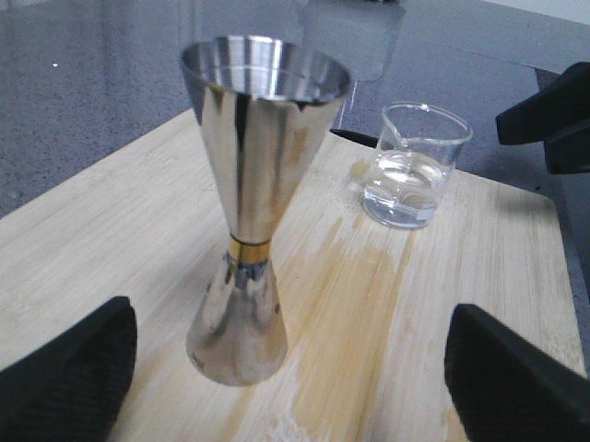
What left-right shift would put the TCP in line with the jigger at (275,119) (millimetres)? 4 millimeters to the left.
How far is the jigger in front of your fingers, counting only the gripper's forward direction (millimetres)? 13 millimeters.
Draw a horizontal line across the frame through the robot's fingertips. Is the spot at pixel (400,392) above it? No.
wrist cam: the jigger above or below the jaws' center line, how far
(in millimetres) 52 millimeters up.
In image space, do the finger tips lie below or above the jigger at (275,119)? Below.
